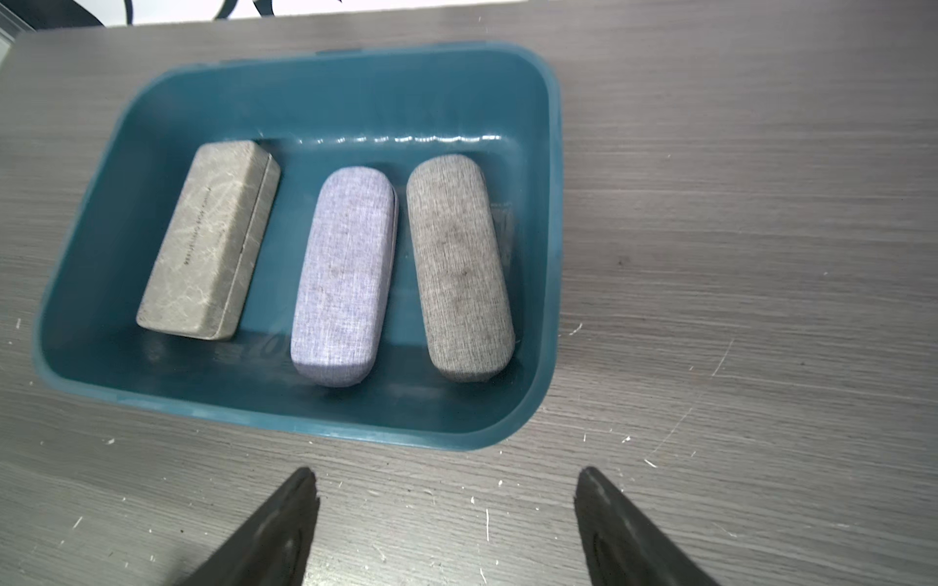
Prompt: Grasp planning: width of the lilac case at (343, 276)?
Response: 6.2 centimetres

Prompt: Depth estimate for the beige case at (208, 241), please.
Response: 24.8 centimetres

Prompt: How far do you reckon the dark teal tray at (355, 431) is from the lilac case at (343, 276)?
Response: 10.1 centimetres

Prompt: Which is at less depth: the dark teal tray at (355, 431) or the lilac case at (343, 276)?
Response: the dark teal tray

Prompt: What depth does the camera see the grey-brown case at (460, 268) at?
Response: 21.2 centimetres

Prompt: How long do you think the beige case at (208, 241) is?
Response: 15.1 centimetres

